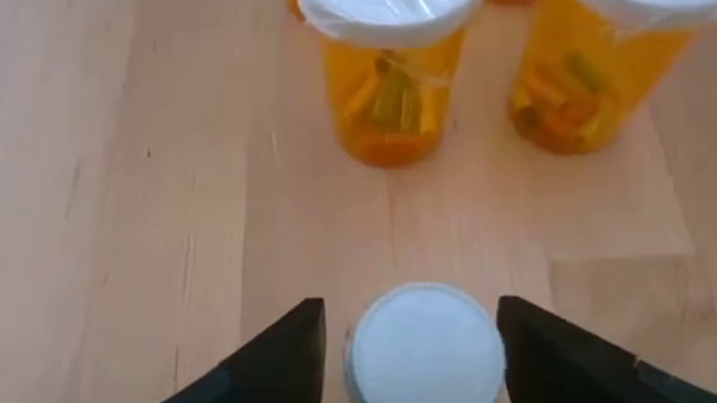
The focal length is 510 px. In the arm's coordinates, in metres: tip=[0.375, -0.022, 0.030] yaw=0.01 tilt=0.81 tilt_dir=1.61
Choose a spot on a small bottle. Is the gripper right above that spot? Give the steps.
Small bottle: pixel (425, 357)
Where the gripper would land: (425, 324)
Error right in the picture ≈ -0.002 m
Error up in the picture ≈ -0.012 m
Picture right, in the arm's axes = (cos(yaw), sin(yaw)) = (cos(0.01), sin(0.01)) = (1.000, 0.010)
Picture up, in the arm's axes = (-sin(yaw), cos(yaw)) = (-0.010, 1.000)
Move = error right × picture right + error up × picture up = -0.002 × (1.000, 0.010) + (-0.012) × (-0.010, 1.000) = (-0.002, -0.012) m
Target = tip + move = (0.375, -0.022) + (-0.002, -0.012) = (0.373, -0.034) m
Length of the move = √((-0.002)² + (-0.012)²) = 0.012 m
Lined up (within 0.02 m)? 0.012 < 0.02, so yes
